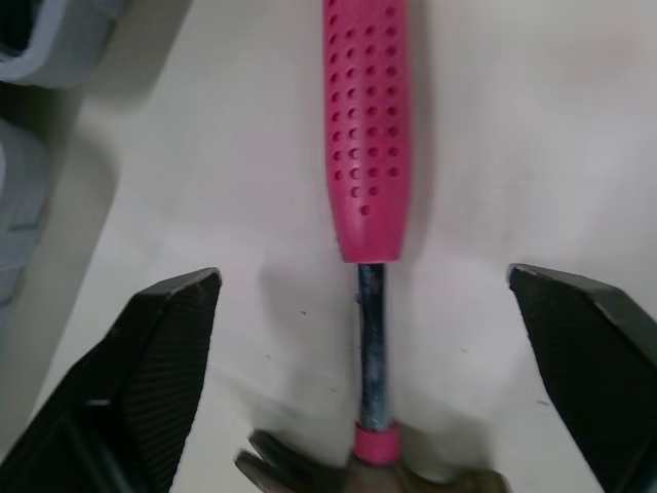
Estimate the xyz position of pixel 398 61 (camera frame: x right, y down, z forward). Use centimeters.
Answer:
(1.7, -4.6, 9.8)

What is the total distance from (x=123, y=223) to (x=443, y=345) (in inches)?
4.02

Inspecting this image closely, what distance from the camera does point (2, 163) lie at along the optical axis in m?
0.104

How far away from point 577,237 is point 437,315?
0.138 feet

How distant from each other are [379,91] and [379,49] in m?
0.010

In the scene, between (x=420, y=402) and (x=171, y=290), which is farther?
(x=420, y=402)

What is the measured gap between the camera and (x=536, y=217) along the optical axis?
106 millimetres

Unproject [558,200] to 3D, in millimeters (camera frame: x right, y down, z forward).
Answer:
(60, -12, 105)

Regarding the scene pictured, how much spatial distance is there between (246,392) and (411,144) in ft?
0.290

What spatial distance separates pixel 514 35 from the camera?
0.103 metres

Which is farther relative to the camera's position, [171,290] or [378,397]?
[378,397]

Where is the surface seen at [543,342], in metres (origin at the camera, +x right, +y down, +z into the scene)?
(0.045, 0.020, 0.085)

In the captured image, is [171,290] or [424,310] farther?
[424,310]

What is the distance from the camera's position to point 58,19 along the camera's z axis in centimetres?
10.1

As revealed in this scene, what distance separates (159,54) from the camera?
0.114 m

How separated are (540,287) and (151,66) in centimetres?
11.7

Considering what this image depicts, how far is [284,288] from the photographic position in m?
0.119

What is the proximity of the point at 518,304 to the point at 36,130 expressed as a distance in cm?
14.5

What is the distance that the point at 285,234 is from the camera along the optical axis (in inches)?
4.61

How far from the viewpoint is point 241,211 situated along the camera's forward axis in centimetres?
11.8

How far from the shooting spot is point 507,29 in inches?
4.05
